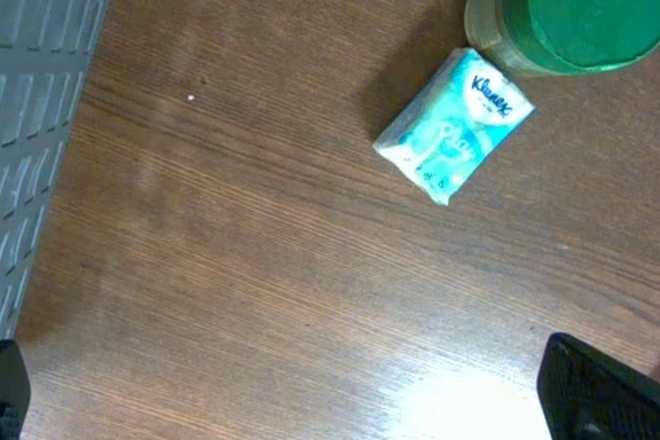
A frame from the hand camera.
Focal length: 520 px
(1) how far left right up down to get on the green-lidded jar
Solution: 121 mm to the right, 41 mm up
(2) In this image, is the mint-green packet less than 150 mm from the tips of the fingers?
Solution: no
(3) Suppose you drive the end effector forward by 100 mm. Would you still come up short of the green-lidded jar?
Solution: yes
